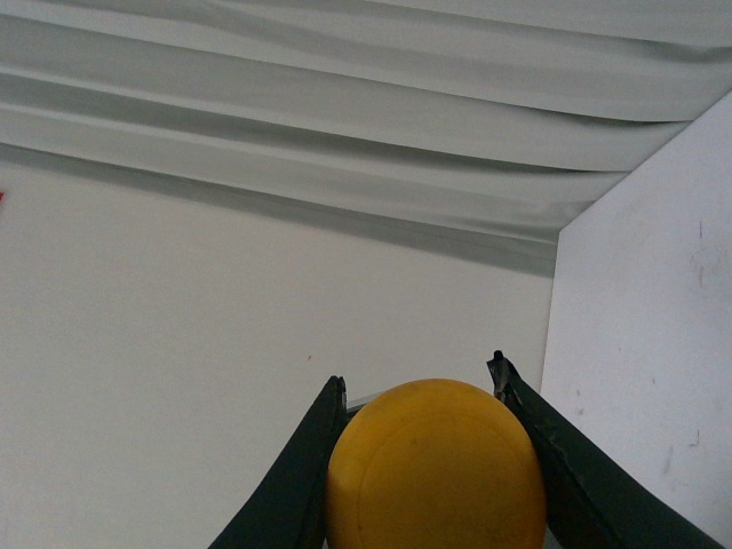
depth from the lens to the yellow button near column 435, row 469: 7.1 cm
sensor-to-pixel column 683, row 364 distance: 45.1 cm
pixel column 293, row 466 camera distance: 7.1 cm
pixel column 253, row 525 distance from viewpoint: 6.1 cm
